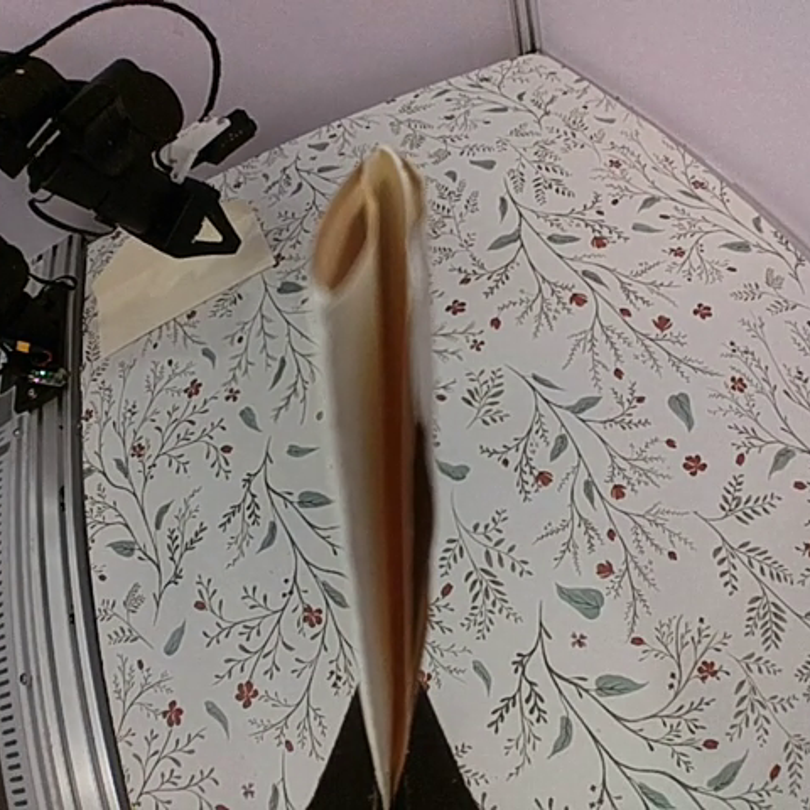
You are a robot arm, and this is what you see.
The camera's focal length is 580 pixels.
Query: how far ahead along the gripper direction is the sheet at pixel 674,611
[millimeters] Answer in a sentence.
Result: Looking down the gripper's axis, the fingertips are behind the sheet at pixel 674,611 by 167 mm.
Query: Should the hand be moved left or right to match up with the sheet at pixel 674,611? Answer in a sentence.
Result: Relative to the gripper, the sheet at pixel 674,611 is on the right.
